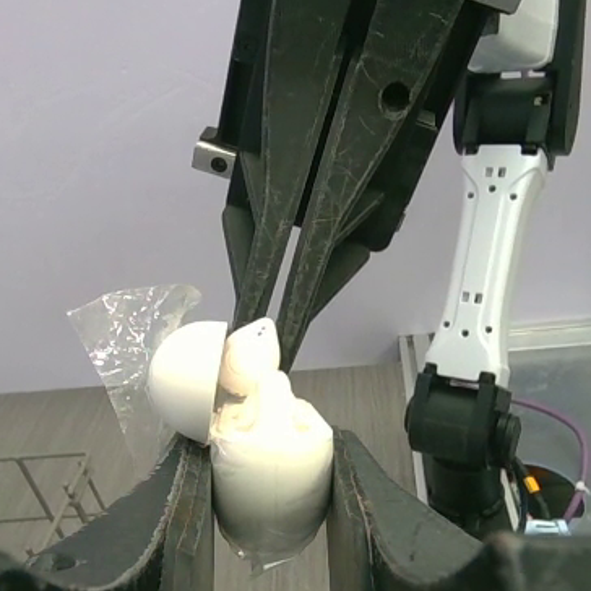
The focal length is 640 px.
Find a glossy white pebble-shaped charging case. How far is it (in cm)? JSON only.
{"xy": [185, 361], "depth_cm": 12.0}
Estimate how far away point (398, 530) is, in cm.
8.4
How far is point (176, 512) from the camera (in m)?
0.091
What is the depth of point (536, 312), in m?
0.823
